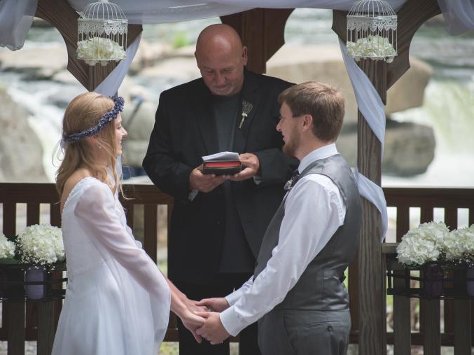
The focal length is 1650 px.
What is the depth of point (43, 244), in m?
9.72
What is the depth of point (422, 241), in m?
9.76
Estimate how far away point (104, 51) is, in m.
9.68
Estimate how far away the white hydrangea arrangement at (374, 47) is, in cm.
966.1
